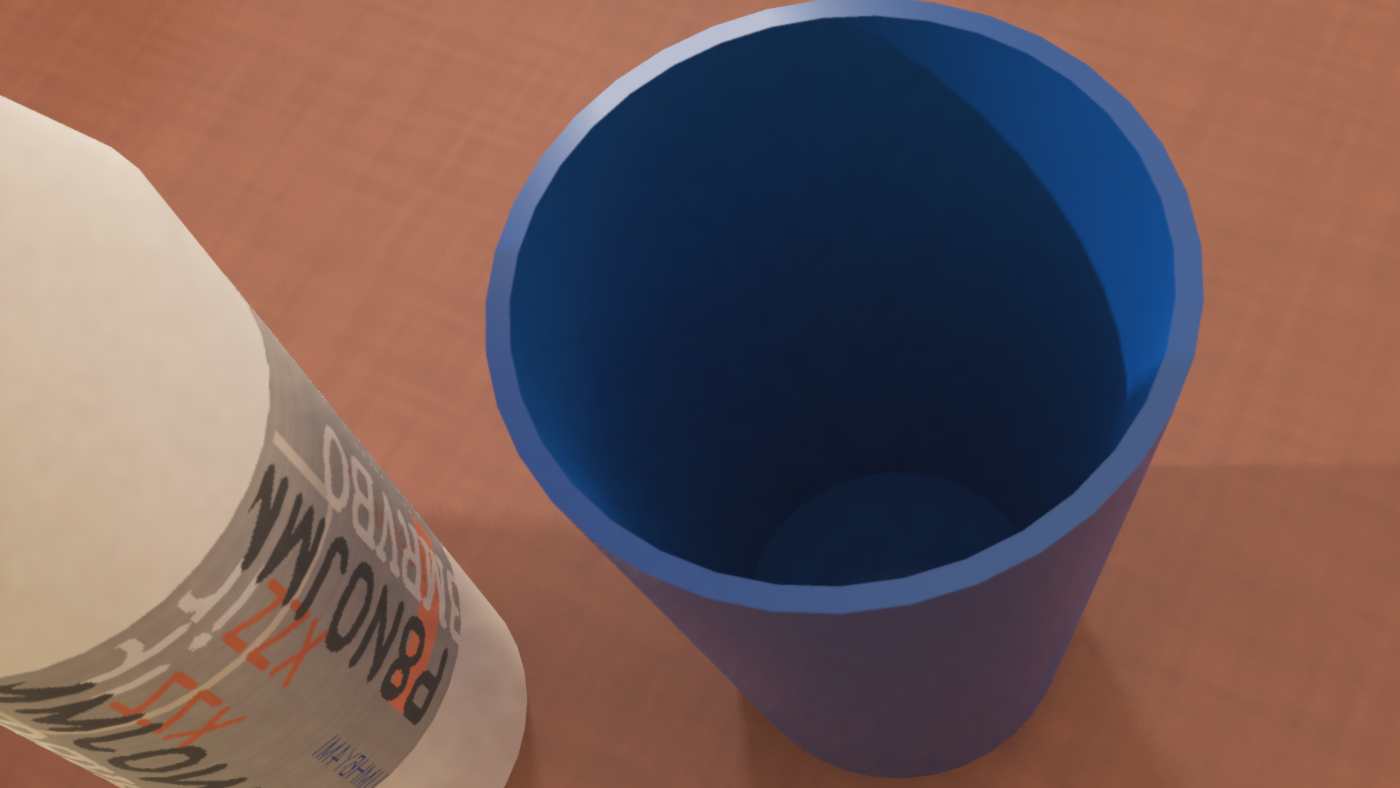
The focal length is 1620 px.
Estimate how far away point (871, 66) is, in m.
0.212
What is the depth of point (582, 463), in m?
0.206
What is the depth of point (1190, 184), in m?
0.317
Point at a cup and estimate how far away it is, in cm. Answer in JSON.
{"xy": [853, 357], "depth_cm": 26.6}
